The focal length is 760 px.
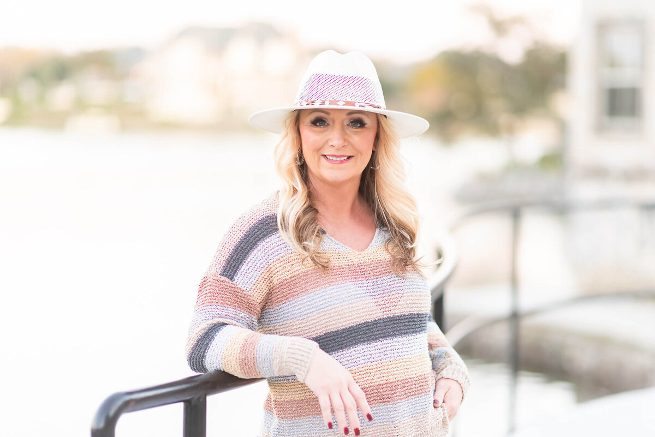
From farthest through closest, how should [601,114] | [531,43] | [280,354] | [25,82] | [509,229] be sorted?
[25,82] → [531,43] → [509,229] → [601,114] → [280,354]

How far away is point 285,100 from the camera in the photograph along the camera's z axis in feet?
102

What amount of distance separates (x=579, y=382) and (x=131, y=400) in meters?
5.30

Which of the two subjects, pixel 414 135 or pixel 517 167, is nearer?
pixel 414 135

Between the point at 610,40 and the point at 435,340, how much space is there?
9702 mm

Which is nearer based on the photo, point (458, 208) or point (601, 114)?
point (601, 114)

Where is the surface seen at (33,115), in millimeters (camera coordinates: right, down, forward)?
(-12071, -4206, 31203)

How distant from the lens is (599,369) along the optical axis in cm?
544

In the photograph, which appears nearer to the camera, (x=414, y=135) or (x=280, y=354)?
(x=280, y=354)

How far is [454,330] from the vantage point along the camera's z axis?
3420 mm

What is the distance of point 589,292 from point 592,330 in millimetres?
2220

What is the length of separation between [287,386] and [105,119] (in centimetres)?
3139

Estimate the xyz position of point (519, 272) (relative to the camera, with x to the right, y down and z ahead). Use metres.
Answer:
(2.46, 0.69, 9.73)

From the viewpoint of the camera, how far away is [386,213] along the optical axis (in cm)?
157

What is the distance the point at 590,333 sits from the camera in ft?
18.0

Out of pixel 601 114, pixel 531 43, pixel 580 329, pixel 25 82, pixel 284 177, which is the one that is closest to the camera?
pixel 284 177

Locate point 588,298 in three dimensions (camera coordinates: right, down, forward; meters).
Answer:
(1.16, 0.35, 3.39)

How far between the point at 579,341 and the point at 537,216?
6.70 meters

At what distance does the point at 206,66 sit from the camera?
1250 inches

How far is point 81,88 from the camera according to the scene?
31453 millimetres

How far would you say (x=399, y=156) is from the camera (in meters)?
1.60

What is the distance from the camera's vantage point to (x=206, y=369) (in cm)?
124

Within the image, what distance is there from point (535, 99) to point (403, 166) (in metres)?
23.0
